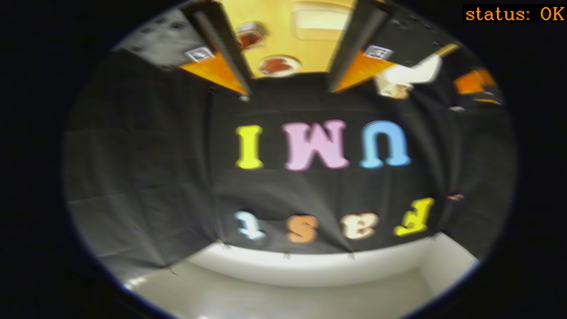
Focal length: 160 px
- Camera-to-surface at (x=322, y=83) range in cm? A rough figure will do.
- 81 cm
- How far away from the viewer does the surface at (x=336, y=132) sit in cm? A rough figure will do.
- 83 cm
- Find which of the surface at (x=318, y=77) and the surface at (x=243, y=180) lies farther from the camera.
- The surface at (x=243, y=180)
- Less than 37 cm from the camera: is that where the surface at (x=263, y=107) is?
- Nope
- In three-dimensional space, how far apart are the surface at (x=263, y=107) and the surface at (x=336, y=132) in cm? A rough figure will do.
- 48 cm
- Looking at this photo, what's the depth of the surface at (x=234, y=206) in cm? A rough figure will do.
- 111 cm
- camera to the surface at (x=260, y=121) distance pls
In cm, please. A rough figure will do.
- 94 cm
